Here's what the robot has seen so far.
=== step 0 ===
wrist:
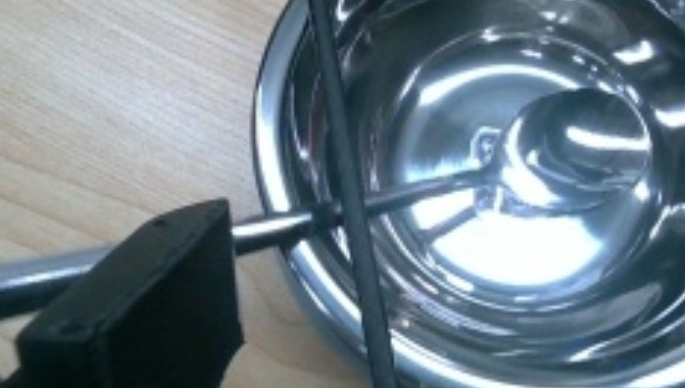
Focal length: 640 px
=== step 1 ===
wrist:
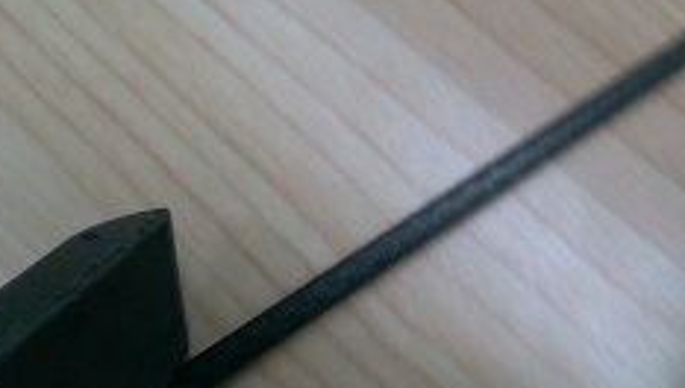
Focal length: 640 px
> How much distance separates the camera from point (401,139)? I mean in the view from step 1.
~10.5 centimeters.
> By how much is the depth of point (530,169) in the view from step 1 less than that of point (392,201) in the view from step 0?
5.7 centimeters.
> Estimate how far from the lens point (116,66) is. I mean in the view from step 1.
~11.5 centimeters.
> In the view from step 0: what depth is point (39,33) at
~22.7 centimeters.
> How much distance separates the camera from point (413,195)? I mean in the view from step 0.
~16.0 centimeters.
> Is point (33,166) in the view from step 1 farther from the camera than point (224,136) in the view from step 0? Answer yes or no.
No.
